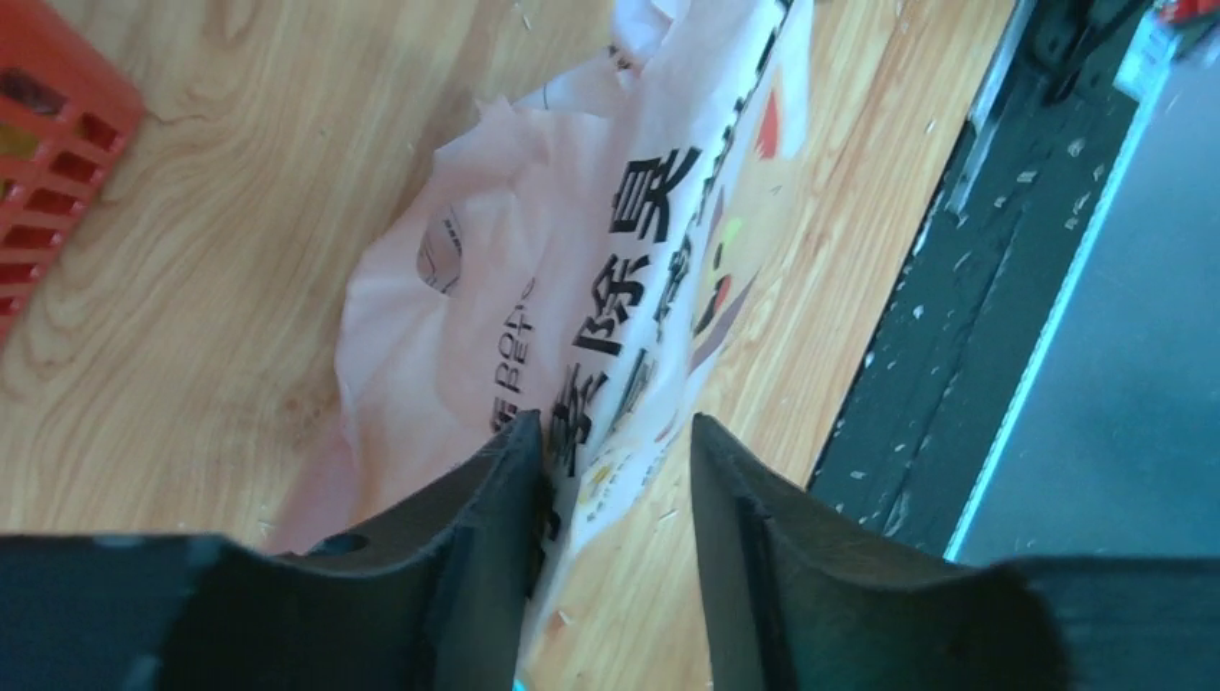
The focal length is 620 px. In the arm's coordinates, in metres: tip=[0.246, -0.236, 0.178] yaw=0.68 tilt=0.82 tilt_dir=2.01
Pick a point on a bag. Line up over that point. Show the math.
Bag: pixel (638, 272)
Where the gripper would land: (615, 424)
Error right in the image: about 0.000 m
Error up in the image: about 0.036 m
Image right, in the arm's axes = (cos(yaw), sin(yaw)) = (cos(0.68), sin(0.68)) = (0.778, 0.629)
Image up, in the arm's axes = (-sin(yaw), cos(yaw)) = (-0.629, 0.778)
Move = error right * image right + error up * image up = 0.000 * (0.778, 0.629) + 0.036 * (-0.629, 0.778) = (-0.023, 0.028) m
Goal = tip + move = (0.246, -0.236) + (-0.023, 0.028) = (0.223, -0.208) m
Length of the move = sqrt((-0.023)^2 + 0.028^2) = 0.036 m
Lined up before the move (within 0.02 m)? 0.036 >= 0.02, so no
